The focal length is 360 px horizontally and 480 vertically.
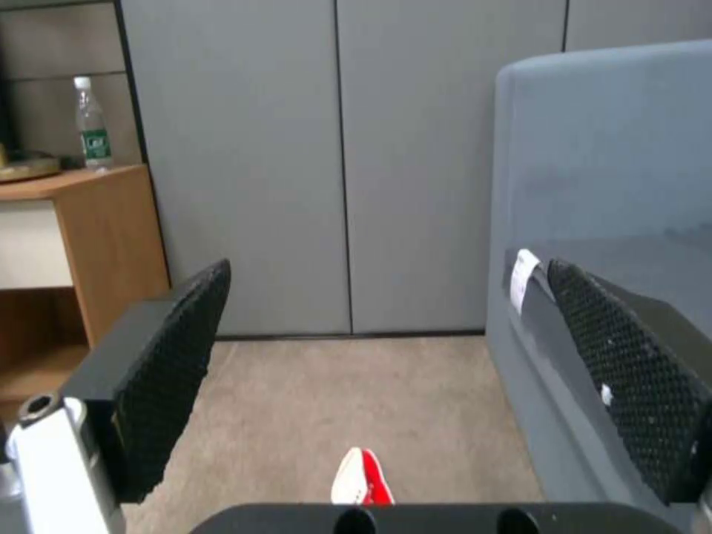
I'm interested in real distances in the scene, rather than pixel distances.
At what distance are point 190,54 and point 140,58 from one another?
14.0 cm

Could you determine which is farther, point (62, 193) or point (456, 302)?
point (456, 302)

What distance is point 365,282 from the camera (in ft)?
3.62

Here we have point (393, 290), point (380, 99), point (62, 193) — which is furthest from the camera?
point (393, 290)

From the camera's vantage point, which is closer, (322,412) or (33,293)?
(322,412)

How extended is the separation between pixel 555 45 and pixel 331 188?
0.62 m

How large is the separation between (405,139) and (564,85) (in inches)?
14.76

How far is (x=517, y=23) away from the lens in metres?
0.85

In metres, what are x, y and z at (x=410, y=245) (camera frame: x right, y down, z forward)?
(0.156, -0.046, 1.051)

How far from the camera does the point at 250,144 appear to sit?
39.61 inches

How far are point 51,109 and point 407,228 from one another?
3.418ft

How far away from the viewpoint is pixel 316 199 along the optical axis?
1.04 meters

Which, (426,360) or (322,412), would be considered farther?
(426,360)

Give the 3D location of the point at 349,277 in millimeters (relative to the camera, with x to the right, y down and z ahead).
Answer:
(-21, 26, 1101)

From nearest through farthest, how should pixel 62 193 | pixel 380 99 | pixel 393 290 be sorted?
pixel 62 193 → pixel 380 99 → pixel 393 290

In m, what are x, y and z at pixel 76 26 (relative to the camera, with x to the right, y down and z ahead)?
(-0.742, -0.478, 0.952)

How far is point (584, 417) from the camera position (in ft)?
1.42

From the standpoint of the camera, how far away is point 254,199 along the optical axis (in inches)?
41.38

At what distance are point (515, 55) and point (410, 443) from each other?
728mm

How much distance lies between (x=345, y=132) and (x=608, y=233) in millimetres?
640

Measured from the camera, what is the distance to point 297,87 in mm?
954

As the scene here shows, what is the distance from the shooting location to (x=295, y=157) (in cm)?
100.8

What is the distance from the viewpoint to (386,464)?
2.358 feet
